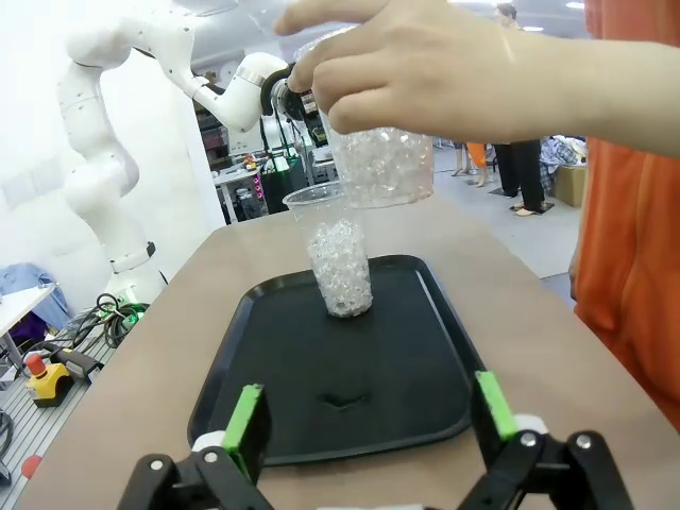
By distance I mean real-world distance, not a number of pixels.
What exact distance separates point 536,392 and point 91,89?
3.091ft

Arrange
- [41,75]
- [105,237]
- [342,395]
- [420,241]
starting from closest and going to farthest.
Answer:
[342,395] → [420,241] → [105,237] → [41,75]

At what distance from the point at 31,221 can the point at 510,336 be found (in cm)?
262.3

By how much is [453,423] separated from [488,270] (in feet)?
0.83

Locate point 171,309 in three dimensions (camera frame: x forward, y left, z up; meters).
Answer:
(0.577, 0.255, -0.067)

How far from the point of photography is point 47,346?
29.02 inches

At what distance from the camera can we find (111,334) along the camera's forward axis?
29.75 inches

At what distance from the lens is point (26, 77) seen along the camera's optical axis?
60.38 inches

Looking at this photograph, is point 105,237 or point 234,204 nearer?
point 105,237

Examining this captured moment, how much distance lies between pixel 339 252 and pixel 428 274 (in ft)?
0.42

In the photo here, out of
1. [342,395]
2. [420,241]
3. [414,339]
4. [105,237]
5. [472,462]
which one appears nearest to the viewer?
[472,462]

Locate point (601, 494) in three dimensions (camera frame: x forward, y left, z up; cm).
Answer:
(6.3, -6.3, -5.3)

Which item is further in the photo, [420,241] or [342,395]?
[420,241]

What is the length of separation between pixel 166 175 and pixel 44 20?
1.29 m

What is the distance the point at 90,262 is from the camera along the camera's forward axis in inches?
80.76

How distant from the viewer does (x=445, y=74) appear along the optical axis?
15.2 cm

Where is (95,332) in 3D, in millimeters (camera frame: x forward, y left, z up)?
(800, 568, -154)

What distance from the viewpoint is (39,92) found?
1591mm

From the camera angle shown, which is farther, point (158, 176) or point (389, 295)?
point (158, 176)

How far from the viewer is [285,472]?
255mm

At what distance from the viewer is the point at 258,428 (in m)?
0.12

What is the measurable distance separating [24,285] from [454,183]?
14.011 ft

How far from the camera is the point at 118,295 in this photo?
31.86 inches
